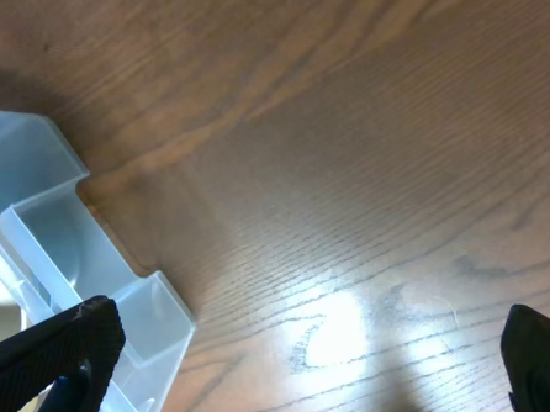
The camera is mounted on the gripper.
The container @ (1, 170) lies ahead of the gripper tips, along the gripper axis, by 7.2 inches.
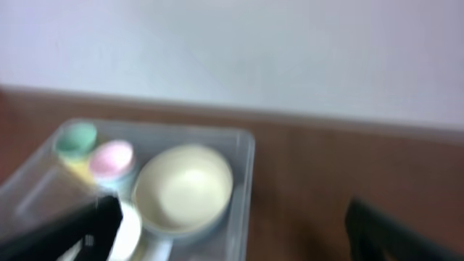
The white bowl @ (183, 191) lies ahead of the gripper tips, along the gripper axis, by 11.9 inches.
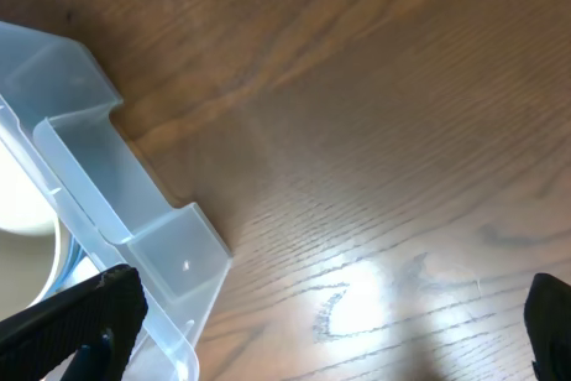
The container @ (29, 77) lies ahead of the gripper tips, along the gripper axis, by 7.3 inches.
